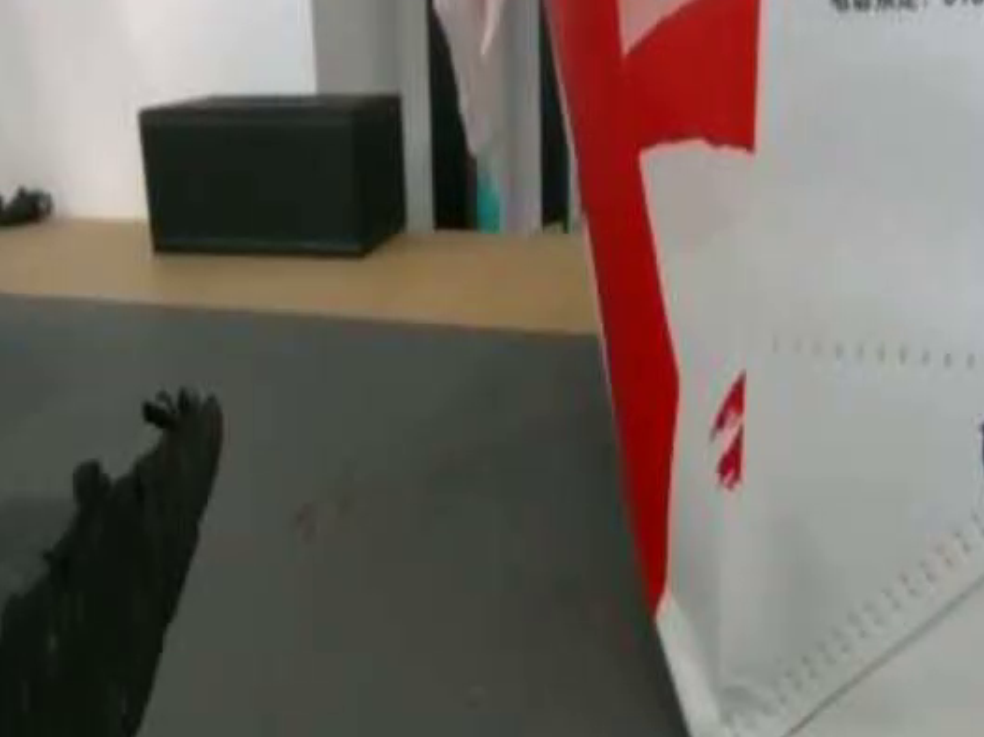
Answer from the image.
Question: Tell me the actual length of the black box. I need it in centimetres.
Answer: 22.4 cm

